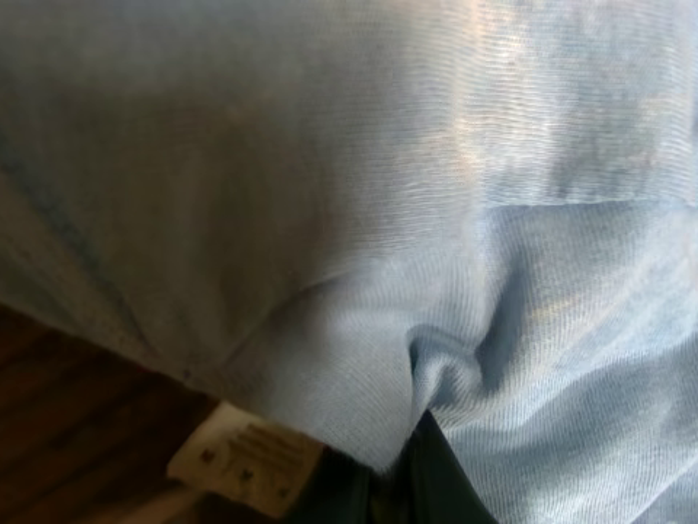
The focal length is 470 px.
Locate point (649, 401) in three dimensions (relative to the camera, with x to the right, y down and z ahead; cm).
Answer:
(6.9, 3.2, 10.2)

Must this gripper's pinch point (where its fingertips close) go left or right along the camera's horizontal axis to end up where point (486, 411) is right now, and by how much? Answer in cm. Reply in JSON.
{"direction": "right", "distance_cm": 1.9}

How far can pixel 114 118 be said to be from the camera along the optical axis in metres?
0.07

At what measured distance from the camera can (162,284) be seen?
7.9cm

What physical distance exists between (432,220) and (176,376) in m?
0.05

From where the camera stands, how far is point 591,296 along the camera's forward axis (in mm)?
88

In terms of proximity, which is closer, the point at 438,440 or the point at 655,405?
the point at 438,440

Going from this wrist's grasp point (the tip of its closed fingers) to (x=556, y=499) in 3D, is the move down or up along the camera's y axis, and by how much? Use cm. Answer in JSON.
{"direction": "down", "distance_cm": 1.8}

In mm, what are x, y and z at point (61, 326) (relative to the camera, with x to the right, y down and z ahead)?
(-44, 10, 77)

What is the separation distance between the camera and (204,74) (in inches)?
2.85

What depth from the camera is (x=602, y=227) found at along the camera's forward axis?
88mm

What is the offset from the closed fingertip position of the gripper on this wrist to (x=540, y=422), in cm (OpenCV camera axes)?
(3.3, 0.1, 0.4)

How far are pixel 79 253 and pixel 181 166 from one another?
0.02 meters

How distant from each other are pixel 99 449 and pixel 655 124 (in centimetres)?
11.7

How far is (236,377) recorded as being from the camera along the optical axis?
8.1 cm

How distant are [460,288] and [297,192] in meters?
0.03

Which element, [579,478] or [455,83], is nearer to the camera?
[455,83]

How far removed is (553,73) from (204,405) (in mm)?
86

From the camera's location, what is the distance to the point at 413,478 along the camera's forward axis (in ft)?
0.22

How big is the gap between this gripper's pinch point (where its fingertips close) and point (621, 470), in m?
0.06

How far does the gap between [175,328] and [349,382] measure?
30 mm

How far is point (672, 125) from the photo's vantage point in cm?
8.7

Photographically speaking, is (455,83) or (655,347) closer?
(455,83)

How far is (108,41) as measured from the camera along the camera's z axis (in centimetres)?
6.9

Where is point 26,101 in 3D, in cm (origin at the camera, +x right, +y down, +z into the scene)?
(-4.5, -2.3, 7.1)
